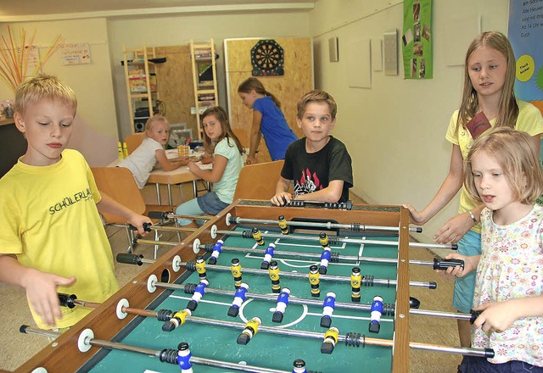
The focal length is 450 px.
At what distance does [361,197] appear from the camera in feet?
17.1

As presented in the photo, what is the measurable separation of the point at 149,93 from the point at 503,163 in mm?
6100

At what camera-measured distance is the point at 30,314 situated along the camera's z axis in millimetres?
2971

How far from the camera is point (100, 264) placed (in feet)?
5.48

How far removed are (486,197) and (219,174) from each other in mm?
2180

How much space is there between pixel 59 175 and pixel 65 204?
10cm

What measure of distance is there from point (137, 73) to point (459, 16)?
500 centimetres

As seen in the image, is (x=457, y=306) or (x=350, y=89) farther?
(x=350, y=89)

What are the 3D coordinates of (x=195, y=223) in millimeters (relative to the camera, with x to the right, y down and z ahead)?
(-575, 279, 3418)

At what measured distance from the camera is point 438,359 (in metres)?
2.19

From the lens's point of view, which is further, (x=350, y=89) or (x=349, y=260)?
(x=350, y=89)

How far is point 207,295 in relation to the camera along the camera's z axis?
1.38m

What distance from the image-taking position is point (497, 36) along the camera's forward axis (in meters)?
1.68

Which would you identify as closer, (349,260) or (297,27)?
(349,260)

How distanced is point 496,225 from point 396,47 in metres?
2.85

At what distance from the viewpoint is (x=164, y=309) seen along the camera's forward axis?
1230 mm

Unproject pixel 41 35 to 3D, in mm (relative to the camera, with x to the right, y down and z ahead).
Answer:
(-3498, -2308, 6879)

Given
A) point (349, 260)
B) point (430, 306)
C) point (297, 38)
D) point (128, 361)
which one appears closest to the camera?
point (128, 361)

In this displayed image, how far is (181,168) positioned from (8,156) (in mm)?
2772

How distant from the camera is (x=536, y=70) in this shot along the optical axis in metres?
2.05

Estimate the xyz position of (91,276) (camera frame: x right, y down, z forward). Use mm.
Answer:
(-644, 323, 1612)

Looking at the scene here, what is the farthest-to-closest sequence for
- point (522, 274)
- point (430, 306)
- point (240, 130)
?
point (240, 130)
point (430, 306)
point (522, 274)

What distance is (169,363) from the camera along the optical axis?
3.38 ft
